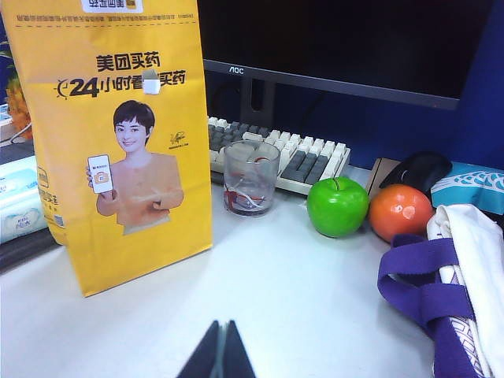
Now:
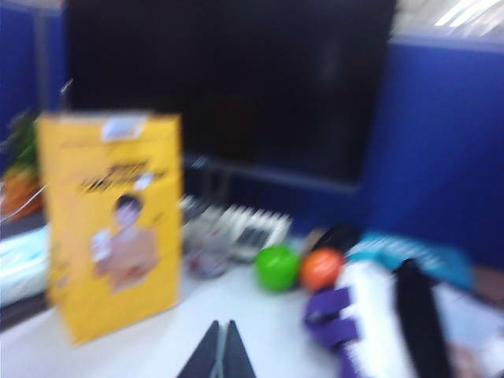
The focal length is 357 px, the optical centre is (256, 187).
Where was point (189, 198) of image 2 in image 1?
[225, 117]
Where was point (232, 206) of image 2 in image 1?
[279, 126]
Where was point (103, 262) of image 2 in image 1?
[107, 195]
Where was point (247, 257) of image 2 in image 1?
[299, 189]
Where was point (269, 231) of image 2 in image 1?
[327, 158]
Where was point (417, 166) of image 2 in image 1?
out of view
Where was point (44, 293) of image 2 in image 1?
[48, 228]
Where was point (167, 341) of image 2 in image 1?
[196, 294]
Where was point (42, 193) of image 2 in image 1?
hidden
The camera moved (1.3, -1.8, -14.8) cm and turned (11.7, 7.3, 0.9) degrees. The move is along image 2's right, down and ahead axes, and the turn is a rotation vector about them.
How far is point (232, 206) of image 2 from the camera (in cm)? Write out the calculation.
Same point in image 1: (279, 126)
Lens distortion: small
Without the rotation = (279, 126) rotated by (-11.7, -7.3, -0.9) degrees = (233, 200)
Disparity in y = 200 − 206 = -6 px, too small to triangulate
Estimated depth ≈ 84.7 cm
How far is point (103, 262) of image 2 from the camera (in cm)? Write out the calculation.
Same point in image 1: (107, 195)
Lens distortion: small
Without the rotation = (107, 195) rotated by (-11.7, -7.3, -0.9) degrees = (46, 275)
Disparity in x = 46 − 103 = -57 px
Pixels from centre = 46 − 256 = -210 px
Depth = (focal length × move right − pixels from centre × move ahead) / disparity = (357 × 1.3 − (-210) × (-14.8)) / (-57) = (464.1 − 3108) / (-57) = -2643.9 / (-57) = 46.4 cm
